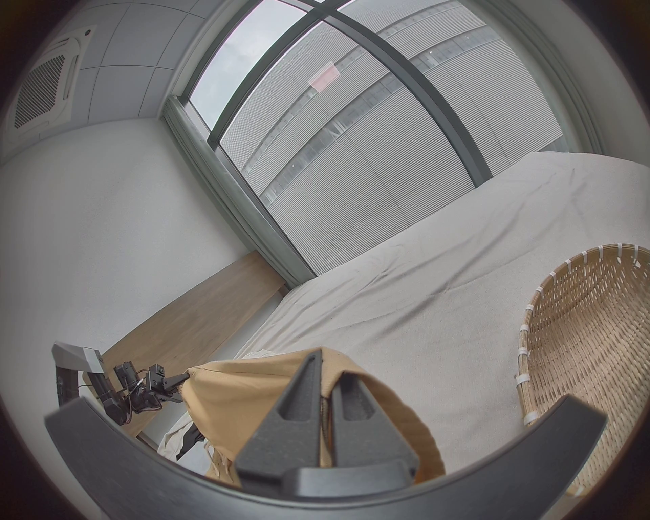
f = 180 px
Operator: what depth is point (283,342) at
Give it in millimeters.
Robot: It's roughly 676 millimeters from the lens.
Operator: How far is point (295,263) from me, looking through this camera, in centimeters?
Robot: 137.8 centimeters, roughly.
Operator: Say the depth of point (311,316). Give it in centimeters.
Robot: The camera is 74.7 centimeters from point (311,316).
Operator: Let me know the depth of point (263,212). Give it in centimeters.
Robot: Around 139.8 centimeters.
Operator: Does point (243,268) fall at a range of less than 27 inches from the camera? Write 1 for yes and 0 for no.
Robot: 0
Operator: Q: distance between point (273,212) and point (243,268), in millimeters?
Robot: Just about 524 millimeters.
